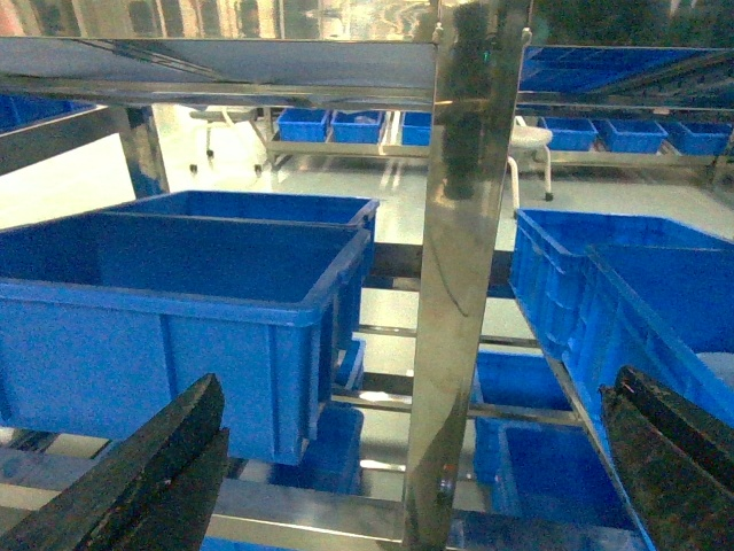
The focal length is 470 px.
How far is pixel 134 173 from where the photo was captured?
108.1 cm

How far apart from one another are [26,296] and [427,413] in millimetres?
368

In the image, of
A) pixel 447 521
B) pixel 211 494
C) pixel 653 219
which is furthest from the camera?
pixel 653 219

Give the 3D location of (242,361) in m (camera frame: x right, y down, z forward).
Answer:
(-0.119, 0.067, 0.413)

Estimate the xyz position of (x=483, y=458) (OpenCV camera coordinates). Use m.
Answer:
(0.231, 0.374, 1.001)

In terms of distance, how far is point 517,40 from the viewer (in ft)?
0.671

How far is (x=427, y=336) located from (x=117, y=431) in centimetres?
37.1

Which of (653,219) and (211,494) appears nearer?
(211,494)

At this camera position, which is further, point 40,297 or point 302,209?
point 302,209

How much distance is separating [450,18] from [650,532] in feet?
0.665

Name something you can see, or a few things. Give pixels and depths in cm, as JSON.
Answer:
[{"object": "rack post", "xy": [459, 288], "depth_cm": 26.2}]

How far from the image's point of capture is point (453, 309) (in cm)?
26.9

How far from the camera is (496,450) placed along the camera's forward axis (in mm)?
944

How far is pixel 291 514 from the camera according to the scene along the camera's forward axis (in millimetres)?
415

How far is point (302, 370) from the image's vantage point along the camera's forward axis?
41.8cm

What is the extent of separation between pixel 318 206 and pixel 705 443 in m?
1.014

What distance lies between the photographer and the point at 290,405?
431 millimetres

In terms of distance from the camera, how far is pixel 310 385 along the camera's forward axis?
1.451ft
